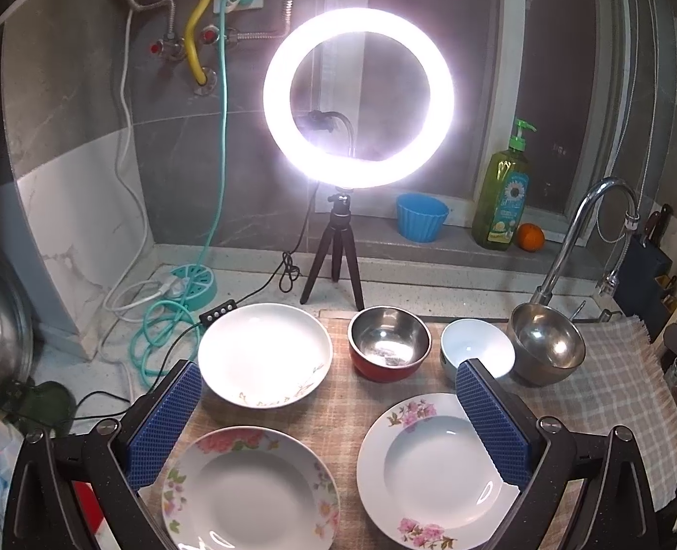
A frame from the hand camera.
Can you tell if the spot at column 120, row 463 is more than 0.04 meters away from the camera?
yes
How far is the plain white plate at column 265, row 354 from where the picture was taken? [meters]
0.411 meters
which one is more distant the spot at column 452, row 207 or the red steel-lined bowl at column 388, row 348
the spot at column 452, row 207
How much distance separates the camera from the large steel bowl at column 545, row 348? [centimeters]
40.5 centimeters
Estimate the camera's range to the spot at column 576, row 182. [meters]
0.639 meters
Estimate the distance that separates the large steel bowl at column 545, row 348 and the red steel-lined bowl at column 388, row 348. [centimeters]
27.1 centimeters
